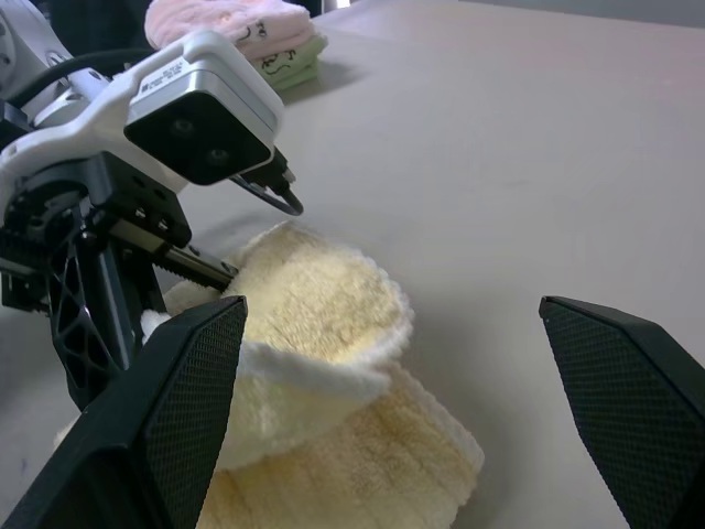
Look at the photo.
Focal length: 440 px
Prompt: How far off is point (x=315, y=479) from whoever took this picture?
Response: 14.7 centimeters

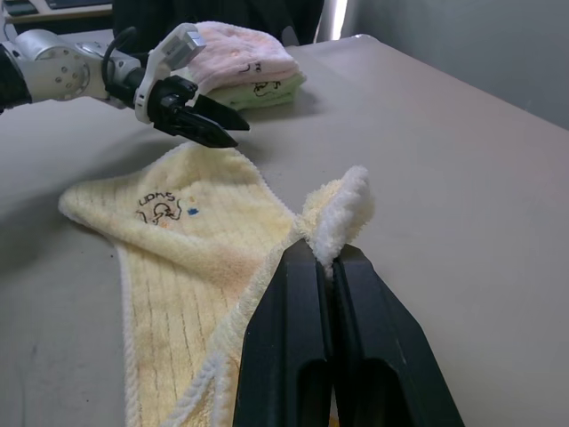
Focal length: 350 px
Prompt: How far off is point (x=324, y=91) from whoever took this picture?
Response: 58.3 centimeters

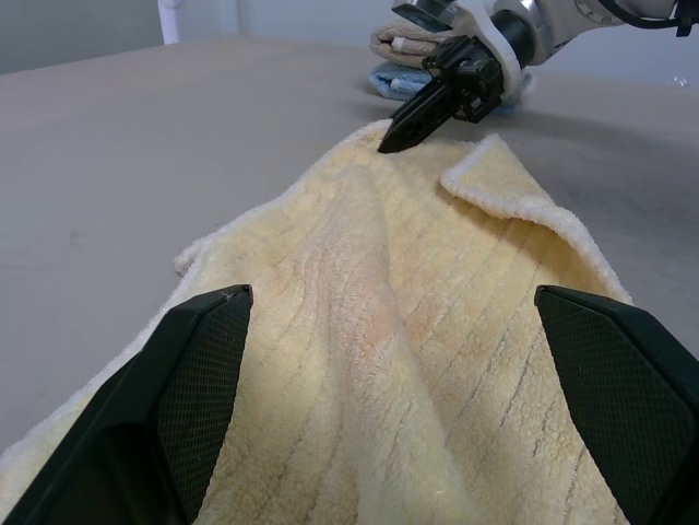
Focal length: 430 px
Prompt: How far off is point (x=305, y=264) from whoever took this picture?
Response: 19.9 centimeters

